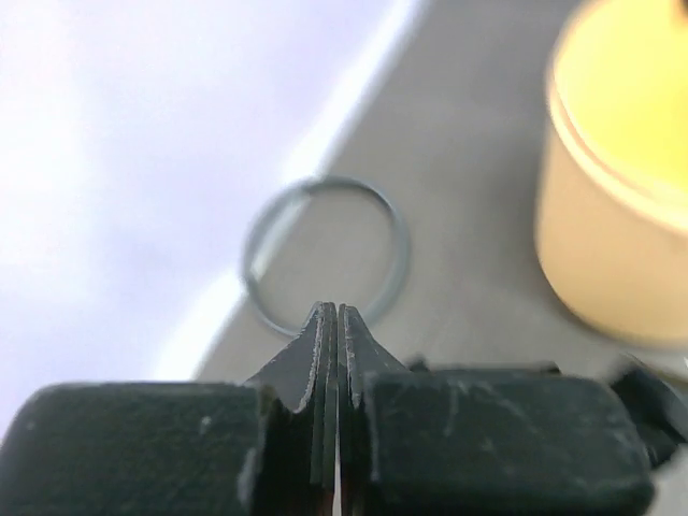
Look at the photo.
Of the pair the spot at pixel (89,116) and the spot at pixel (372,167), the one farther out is the spot at pixel (372,167).
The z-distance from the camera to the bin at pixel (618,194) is 25 cm.
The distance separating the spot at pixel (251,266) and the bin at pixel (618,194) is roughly 49 cm.
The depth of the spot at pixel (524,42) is 61 cm.
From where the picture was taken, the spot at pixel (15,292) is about 41 cm away.
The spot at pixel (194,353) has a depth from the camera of 61 cm.
